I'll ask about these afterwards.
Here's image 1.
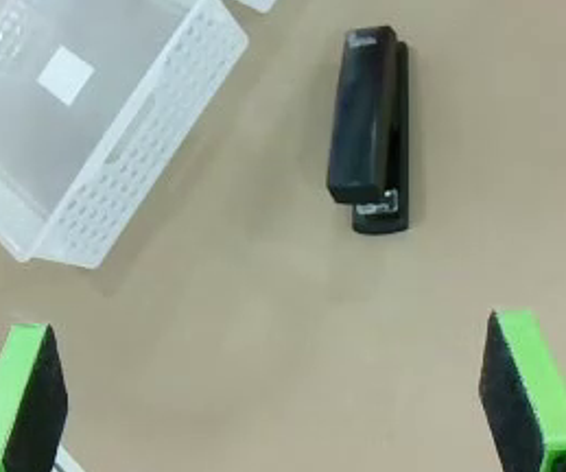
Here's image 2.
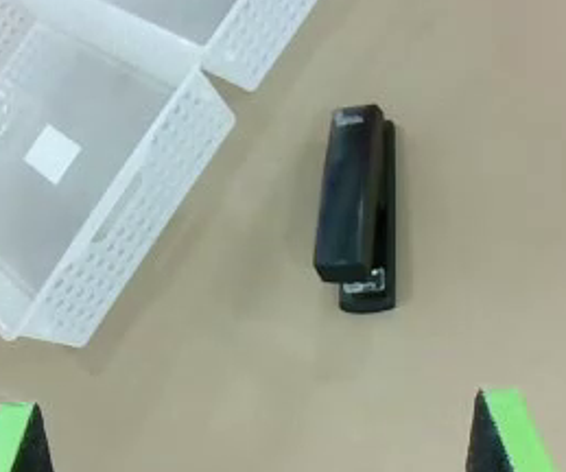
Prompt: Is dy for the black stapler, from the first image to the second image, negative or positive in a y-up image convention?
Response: negative

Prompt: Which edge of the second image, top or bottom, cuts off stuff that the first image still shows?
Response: bottom

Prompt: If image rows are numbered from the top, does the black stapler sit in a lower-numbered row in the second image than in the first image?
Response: no

